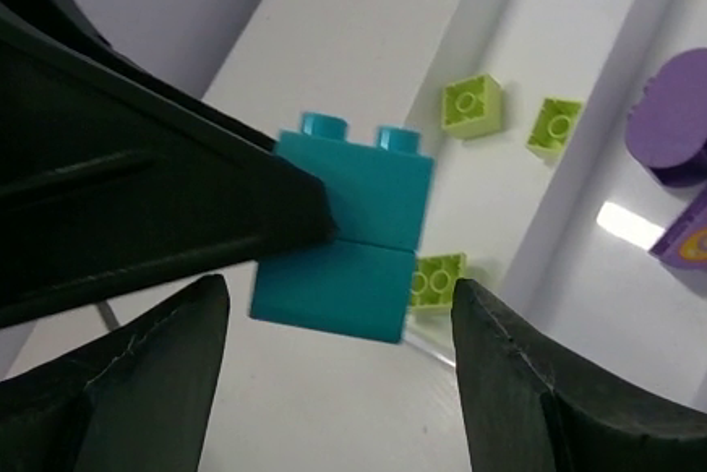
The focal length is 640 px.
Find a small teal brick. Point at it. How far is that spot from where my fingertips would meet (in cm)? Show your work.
Where the fingertips would meet: pixel (336, 293), depth ≈ 14.9 cm
Small teal brick: pixel (349, 289), depth ≈ 12.9 cm
Ahead = object depth - fingertip depth = 12.9 - 14.9 = -2.0 cm
Right of the fingertips ≈ 0.3 cm
Down from the fingertips ≈ -0.3 cm
Straight-line distance = √(ahead² + right² + down²) = √((-2.0)² + 0.3² + (-0.3)²) = 2.0 cm
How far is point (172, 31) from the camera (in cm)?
64.7
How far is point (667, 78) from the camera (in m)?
0.309
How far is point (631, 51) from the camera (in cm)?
34.2
